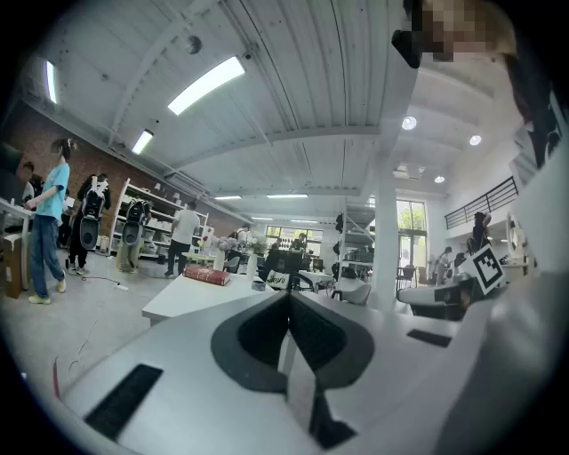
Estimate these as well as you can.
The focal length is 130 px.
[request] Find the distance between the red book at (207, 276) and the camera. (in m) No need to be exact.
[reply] The red book at (207, 276) appears at a camera distance of 0.70 metres.
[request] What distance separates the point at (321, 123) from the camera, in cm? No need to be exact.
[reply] In camera coordinates, the point at (321, 123) has a depth of 171 centimetres.
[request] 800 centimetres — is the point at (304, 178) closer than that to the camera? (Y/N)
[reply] Y
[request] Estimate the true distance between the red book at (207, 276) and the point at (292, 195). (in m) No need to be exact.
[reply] The real-world distance between the red book at (207, 276) and the point at (292, 195) is approximately 3.14 metres.
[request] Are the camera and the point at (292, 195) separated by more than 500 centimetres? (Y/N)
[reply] N
